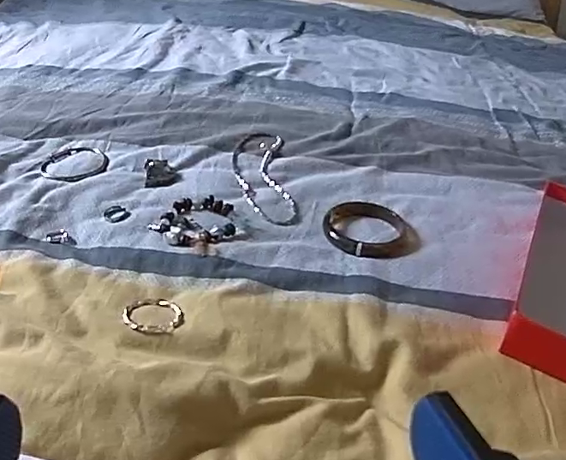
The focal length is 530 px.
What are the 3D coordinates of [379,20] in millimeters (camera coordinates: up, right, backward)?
(509, 247, -1206)

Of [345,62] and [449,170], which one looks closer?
[449,170]

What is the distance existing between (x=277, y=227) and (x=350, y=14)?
3.136ft

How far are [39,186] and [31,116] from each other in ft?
0.603

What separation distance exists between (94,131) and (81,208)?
172 millimetres

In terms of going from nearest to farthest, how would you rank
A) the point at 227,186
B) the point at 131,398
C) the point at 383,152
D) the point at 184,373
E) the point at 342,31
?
the point at 131,398 < the point at 184,373 < the point at 227,186 < the point at 383,152 < the point at 342,31

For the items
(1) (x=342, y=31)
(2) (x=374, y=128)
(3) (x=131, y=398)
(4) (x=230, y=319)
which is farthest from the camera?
(1) (x=342, y=31)

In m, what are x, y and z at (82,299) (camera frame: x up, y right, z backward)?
(-0.049, -0.140, -0.349)

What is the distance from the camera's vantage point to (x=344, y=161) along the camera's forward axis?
1.815 feet

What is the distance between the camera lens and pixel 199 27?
3.401ft

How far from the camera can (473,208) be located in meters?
0.491

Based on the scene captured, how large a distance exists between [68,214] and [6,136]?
20.8 centimetres

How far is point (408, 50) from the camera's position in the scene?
3.204 feet

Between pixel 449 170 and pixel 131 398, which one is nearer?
pixel 131 398

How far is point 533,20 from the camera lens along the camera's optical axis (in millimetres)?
1446

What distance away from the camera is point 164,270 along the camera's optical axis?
384mm

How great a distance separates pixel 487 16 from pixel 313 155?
1217mm

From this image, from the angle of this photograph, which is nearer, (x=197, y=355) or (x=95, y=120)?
(x=197, y=355)

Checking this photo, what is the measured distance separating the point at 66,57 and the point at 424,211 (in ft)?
2.184

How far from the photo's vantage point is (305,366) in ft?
1.035

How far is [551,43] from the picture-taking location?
1269 mm

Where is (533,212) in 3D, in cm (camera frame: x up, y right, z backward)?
(1.9, 25.4, -48.9)

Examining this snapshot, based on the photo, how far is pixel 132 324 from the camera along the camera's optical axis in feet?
1.079
